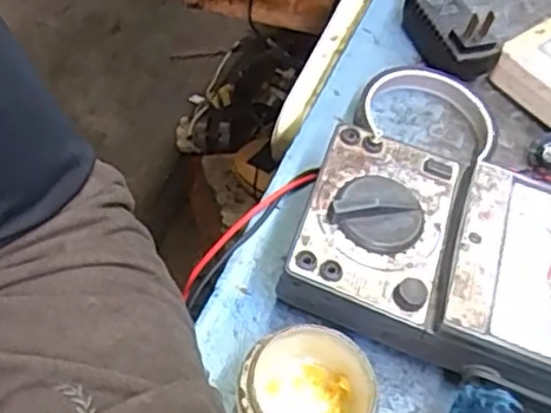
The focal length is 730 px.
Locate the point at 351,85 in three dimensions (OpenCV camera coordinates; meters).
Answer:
(0.050, -0.080, 0.489)

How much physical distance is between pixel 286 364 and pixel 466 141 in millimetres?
216

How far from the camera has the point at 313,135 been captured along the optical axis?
1.540 feet

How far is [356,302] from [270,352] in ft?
0.157

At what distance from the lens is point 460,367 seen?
1.195 ft

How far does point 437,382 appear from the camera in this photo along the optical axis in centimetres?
38.3

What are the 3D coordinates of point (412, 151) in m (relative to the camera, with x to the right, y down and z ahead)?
(0.076, -0.031, 0.416)

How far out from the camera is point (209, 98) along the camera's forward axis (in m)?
1.483

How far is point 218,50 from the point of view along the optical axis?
1.700 meters

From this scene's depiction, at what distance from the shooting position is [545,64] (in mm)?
504

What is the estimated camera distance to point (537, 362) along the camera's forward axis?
348mm

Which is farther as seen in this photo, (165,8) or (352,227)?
(165,8)

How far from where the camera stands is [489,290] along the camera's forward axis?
0.362m

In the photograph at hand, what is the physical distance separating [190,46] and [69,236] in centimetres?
146.5

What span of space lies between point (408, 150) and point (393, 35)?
14.8 cm

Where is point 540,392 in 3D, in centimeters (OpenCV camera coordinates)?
(12.6, 8.9, 35.6)

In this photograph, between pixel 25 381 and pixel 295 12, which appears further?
pixel 295 12

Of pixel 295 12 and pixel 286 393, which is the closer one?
pixel 286 393

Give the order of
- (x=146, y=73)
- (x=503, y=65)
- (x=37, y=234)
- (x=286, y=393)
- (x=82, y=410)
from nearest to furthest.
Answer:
(x=82, y=410) → (x=37, y=234) → (x=286, y=393) → (x=503, y=65) → (x=146, y=73)

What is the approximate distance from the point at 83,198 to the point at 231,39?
1410 mm

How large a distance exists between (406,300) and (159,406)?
13.7cm

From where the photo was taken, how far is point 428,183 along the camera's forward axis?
0.408m

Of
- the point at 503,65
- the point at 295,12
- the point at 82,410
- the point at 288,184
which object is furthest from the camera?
the point at 295,12
